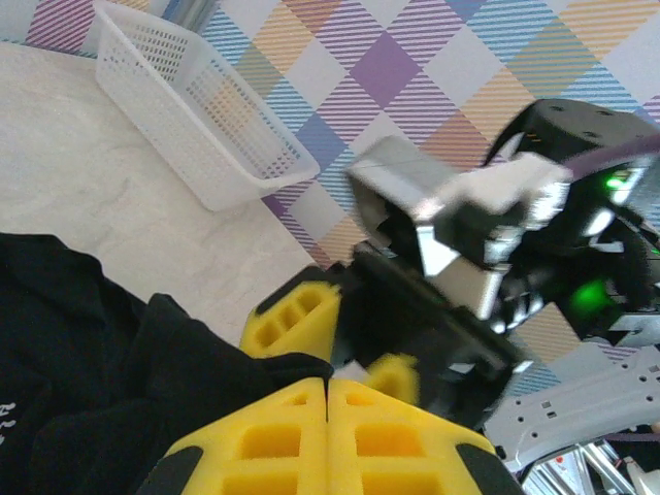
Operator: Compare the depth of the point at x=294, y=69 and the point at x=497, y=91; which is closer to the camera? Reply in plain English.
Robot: Closer: the point at x=497, y=91
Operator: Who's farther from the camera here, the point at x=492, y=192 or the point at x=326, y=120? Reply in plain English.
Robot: The more distant is the point at x=326, y=120.
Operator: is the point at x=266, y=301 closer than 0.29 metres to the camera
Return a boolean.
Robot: true
